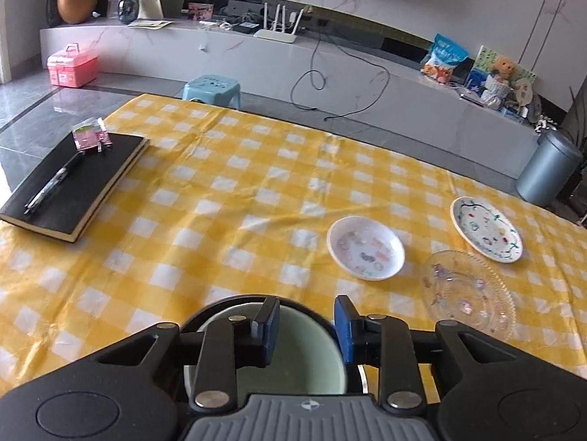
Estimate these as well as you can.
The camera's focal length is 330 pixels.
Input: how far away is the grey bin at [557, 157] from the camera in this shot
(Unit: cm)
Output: 124.0 cm
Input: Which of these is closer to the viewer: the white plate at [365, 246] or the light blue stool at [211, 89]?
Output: The white plate
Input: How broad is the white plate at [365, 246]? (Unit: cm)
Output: 9.8 cm
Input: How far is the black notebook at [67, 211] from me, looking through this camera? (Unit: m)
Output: 0.301 m
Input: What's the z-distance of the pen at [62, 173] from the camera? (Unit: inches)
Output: 12.9 in
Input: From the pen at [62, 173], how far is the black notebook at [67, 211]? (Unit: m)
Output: 0.067 m
